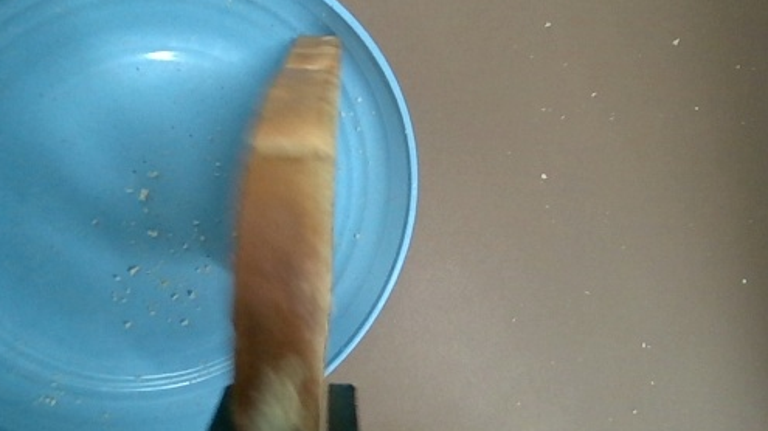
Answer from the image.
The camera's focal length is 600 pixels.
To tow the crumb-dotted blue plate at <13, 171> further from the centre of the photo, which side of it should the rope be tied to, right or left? left
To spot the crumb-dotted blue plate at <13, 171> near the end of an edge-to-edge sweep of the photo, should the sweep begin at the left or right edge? right
